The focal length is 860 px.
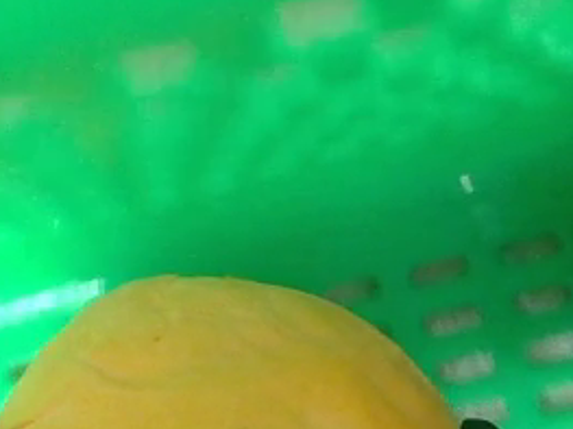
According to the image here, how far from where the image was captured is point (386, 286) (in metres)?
0.12

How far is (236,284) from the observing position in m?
0.10

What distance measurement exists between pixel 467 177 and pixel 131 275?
4.6cm

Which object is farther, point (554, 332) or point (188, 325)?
point (554, 332)

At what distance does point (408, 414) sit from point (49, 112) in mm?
61

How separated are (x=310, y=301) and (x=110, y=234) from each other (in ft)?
0.11

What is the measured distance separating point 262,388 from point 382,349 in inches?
0.62

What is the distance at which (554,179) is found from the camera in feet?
0.36

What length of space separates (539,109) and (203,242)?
4.6cm

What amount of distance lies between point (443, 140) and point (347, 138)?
0.01 metres

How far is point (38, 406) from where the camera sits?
8.6 cm

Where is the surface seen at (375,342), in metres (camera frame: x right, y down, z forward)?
(0.009, 0.014, 0.093)

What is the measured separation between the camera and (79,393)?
8.5 centimetres

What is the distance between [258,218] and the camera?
0.374ft

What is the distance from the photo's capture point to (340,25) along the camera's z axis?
0.11m

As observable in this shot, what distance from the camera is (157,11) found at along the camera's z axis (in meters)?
0.11

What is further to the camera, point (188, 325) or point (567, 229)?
point (567, 229)

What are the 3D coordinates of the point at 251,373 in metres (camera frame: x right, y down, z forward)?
(-0.004, 0.015, 0.084)

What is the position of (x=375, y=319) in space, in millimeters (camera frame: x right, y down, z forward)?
(12, 14, 116)

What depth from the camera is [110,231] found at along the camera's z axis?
116 mm
